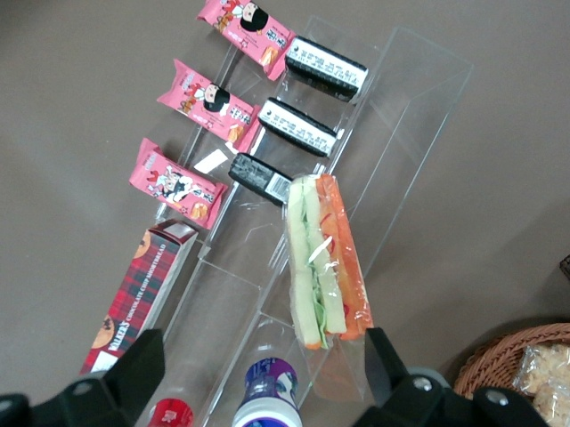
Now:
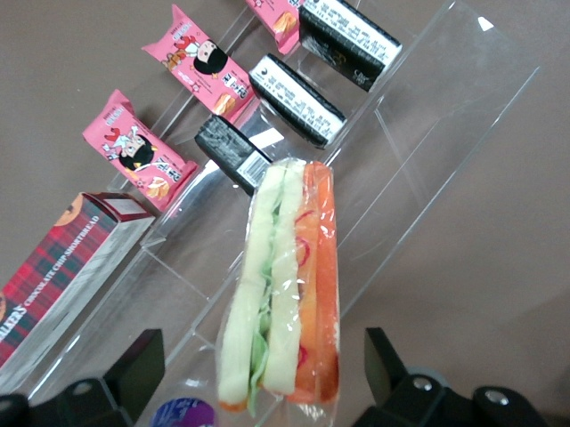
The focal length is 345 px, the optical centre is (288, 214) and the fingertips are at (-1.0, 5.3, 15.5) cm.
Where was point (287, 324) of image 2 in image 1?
[332, 293]
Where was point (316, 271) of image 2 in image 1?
[342, 255]
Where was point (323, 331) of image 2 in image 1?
[355, 292]
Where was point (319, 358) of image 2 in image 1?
[356, 308]
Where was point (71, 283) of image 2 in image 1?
[156, 297]
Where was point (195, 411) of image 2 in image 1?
[275, 365]
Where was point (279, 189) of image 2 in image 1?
[302, 202]
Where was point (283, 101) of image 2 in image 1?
[288, 132]
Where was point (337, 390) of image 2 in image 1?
[371, 325]
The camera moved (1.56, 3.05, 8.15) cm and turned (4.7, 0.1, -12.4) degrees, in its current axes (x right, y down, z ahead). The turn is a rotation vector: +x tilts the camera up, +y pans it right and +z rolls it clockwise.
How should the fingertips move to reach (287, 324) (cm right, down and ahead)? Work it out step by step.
Match in image 1: (332, 293)
Lens distortion: small
Corrected for the turn = (332, 293) rotated by (-4.7, -0.1, 12.4) degrees = (311, 331)
Shift in x = 311 - 287 = 24 px
Pixels from centre = 311 - 288 = 23 px
Depth = (focal length × move right - pixels from centre × move ahead) / shift = (345 × 1.56 - 23 × 8.15) / 24 = (538.2 - 187.45) / 24 = 350.75 / 24 = 14.6 cm
Right of the camera = (x - centre x) × depth / focal length = (287 - 288) × 14.6 / 345 = 0.0 cm
Down from the camera = (y - centre y) × depth / focal length = (324 - 214) × 14.6 / 345 = 4.7 cm
Offset = (right, down, depth) - fingertips = (0.0, 4.7, 14.6) - (-1.0, 5.3, 15.5) = (1.0, -0.6, -0.9) cm
Between the fingers? yes
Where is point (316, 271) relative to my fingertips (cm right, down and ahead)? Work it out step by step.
Match in image 1: (342, 255)
Lens distortion: small
Corrected for the turn = (342, 255) rotated by (-4.7, -0.1, 12.4) degrees = (329, 295)
Shift in y = 295 - 271 = 24 px
Pixels from centre = 295 - 214 = 81 px
Depth = (focal length × move down - pixels from centre × move ahead) / shift = (345 × 3.05 - 81 × 8.15) / 24 = (1052.25 - 660.15) / 24 = 392.1 / 24 = 16.3 cm
Right of the camera = (x - centre x) × depth / focal length = (316 - 288) × 16.3 / 345 = 1.3 cm
Down from the camera = (y - centre y) × depth / focal length = (271 - 214) × 16.3 / 345 = 2.7 cm
Offset = (right, down, depth) - fingertips = (1.3, 2.7, 16.3) - (-1.0, 5.3, 15.5) = (2.3, -2.6, 0.8) cm
Between the fingers? no
